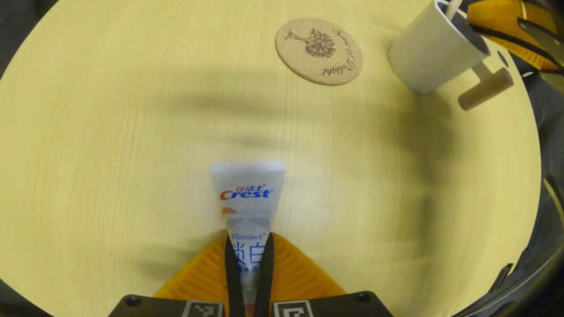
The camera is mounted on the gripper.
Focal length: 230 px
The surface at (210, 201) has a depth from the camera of 15.8 centimeters.
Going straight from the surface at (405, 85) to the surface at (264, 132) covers 17.7 centimeters.
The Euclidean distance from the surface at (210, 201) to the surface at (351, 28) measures 25.8 centimeters.
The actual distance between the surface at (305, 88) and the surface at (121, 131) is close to 16.2 centimeters.
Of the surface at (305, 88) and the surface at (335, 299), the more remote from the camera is the surface at (305, 88).
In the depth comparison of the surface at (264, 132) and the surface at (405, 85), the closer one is the surface at (264, 132).
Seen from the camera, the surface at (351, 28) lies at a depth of 22.1 centimeters.
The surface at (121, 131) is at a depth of 14.8 centimeters.
